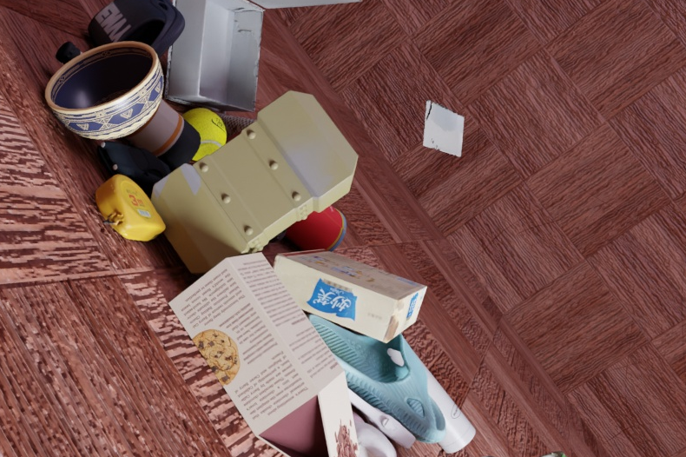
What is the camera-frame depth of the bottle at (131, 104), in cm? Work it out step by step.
Edge pixels: (46, 86), (199, 141)
Actual size across the view ≈ 17.5 cm
Size in the image = √((199 - 46)² + (141 - 86)²) = 163 px
Focal length ≈ 800 px
Distance from the camera = focal length · actual size / size in the image = 800 · 17.5 / 163 = 85.9 cm
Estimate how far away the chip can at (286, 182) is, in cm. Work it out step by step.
Edge pixels: (225, 213), (346, 140)
Actual size across the view ≈ 19.3 cm
Size in the image = √((346 - 225)² + (213 - 140)²) = 141 px
Distance from the camera = focal length · actual size / size in the image = 800 · 19.3 / 141 = 109.5 cm
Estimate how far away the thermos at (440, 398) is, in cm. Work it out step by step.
Edge pixels: (386, 354), (474, 428)
Actual size across the view ≈ 15.9 cm
Size in the image = √((474 - 386)² + (428 - 354)²) = 115 px
Distance from the camera = focal length · actual size / size in the image = 800 · 15.9 / 115 = 110.6 cm
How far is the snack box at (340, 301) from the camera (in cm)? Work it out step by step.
Edge pixels: (273, 266), (417, 318)
Actual size across the view ≈ 18.9 cm
Size in the image = √((417 - 273)² + (318 - 266)²) = 153 px
Distance from the camera = focal length · actual size / size in the image = 800 · 18.9 / 153 = 98.8 cm
